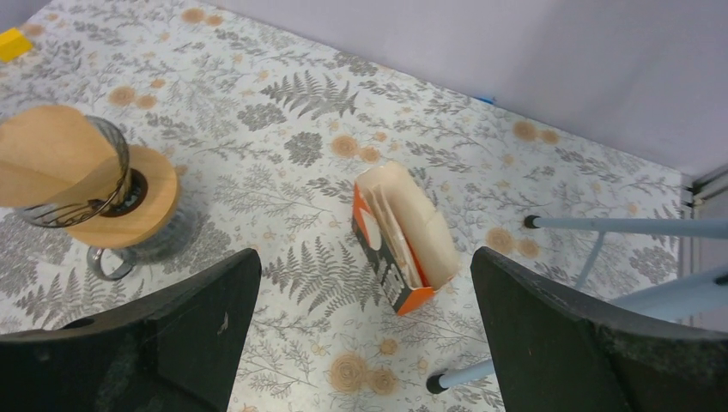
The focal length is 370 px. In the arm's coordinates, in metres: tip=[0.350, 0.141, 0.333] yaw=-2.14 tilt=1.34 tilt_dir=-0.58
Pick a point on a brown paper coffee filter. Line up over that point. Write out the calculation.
Brown paper coffee filter: at (54, 146)
Going straight down, the gripper lands at: (353, 347)
Gap right in the image: about -0.282 m
Gap up in the image: about 0.153 m
Image right, in the arm's axes = (cos(yaw), sin(yaw)) = (cos(-2.14), sin(-2.14)) = (-0.539, -0.842)
Image up, in the arm's axes = (-sin(yaw), cos(yaw)) = (0.842, -0.539)
Move = gap right * image right + gap up * image up = -0.282 * (-0.539, -0.842) + 0.153 * (0.842, -0.539) = (0.281, 0.155) m
Target = tip + move = (0.350, 0.141) + (0.281, 0.155) = (0.631, 0.296) m
Length of the move = sqrt(0.281^2 + 0.155^2) = 0.321 m
Lined up already (within 0.02 m)? 0.321 >= 0.02, so no
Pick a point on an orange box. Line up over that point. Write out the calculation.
Orange box: at (397, 222)
Going straight down, the gripper lands at: (353, 347)
Gap right in the image: about 0.043 m
Gap up in the image: about 0.114 m
Image right, in the arm's axes = (cos(yaw), sin(yaw)) = (cos(-2.14), sin(-2.14)) = (-0.539, -0.842)
Image up, in the arm's axes = (-sin(yaw), cos(yaw)) = (0.842, -0.539)
Move = gap right * image right + gap up * image up = 0.043 * (-0.539, -0.842) + 0.114 * (0.842, -0.539) = (0.073, -0.098) m
Target = tip + move = (0.350, 0.141) + (0.073, -0.098) = (0.423, 0.043) m
Length of the move = sqrt(0.073^2 + (-0.098)^2) = 0.122 m
Lined up already (within 0.02 m)? 0.122 >= 0.02, so no
